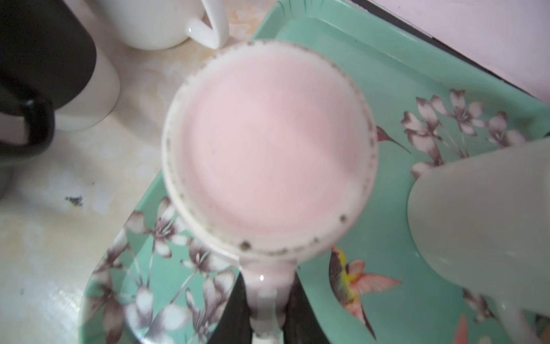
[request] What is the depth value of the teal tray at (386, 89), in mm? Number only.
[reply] 175
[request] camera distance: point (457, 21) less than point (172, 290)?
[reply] No.
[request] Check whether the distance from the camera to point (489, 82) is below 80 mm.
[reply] No.
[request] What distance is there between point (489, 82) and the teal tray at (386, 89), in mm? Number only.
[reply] 88
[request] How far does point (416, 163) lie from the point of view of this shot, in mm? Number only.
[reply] 159
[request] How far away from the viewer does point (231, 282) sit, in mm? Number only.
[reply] 132
